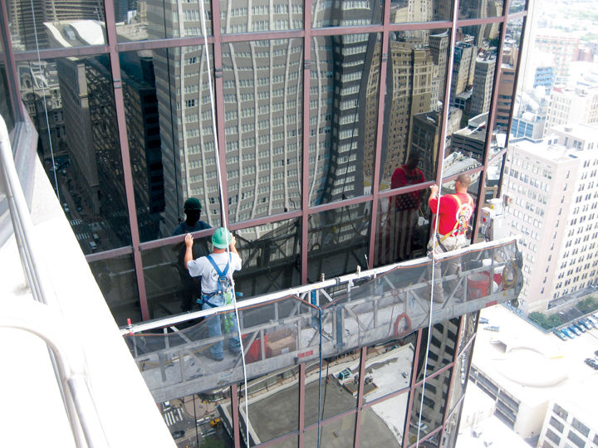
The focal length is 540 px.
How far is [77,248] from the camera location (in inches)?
144

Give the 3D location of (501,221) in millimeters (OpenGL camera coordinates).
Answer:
(3587, 37, -9516)

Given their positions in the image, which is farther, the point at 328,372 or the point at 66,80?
the point at 328,372

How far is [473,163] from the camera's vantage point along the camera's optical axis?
10.1m

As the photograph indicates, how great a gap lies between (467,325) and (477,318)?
0.68 meters

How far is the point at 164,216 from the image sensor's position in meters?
7.17

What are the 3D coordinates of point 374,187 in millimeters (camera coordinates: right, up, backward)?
(1229, 598, -8680)

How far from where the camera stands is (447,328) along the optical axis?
11297 millimetres

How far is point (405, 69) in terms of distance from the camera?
8367mm

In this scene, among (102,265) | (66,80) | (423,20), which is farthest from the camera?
(423,20)

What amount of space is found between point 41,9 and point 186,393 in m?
4.92

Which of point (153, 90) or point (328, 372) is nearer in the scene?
point (153, 90)

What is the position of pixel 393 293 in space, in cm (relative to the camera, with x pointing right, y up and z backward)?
(148, -109, -841)

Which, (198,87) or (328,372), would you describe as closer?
(198,87)

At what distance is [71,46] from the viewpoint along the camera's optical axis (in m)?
5.95

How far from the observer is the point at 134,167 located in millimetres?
6734

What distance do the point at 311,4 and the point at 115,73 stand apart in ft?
9.05

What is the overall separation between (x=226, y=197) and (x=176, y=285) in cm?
145

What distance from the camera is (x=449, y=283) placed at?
890cm

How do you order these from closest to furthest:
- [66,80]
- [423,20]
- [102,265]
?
[66,80]
[102,265]
[423,20]

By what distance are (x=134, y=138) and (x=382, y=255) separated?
4.81 metres

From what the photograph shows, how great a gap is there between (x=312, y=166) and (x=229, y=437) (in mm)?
4611

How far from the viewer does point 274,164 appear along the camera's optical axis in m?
7.72
